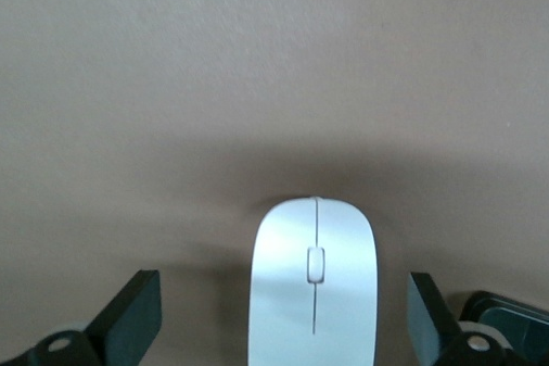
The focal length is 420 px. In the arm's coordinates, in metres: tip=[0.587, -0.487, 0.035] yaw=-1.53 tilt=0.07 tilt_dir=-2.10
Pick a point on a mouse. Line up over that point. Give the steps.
Mouse: pixel (314, 287)
Spot straight below the gripper: (285, 251)
Offset right in the picture ≈ 0.012 m
Offset up in the picture ≈ -0.017 m
Picture right, in the arm's axes = (cos(yaw), sin(yaw)) = (cos(-1.53), sin(-1.53)) = (0.041, -0.999)
Picture up, in the arm's axes = (-sin(yaw), cos(yaw)) = (0.999, 0.041)
Move = offset right × picture right + offset up × picture up = 0.012 × (0.041, -0.999) + (-0.017) × (0.999, 0.041) = (-0.016, -0.013) m
Goal = tip + move = (0.587, -0.487) + (-0.016, -0.013) = (0.571, -0.500) m
Length of the move = √((-0.016)² + (-0.013)²) = 0.021 m
Lined up already (within 0.02 m)? 0.021 ≥ 0.02, so no
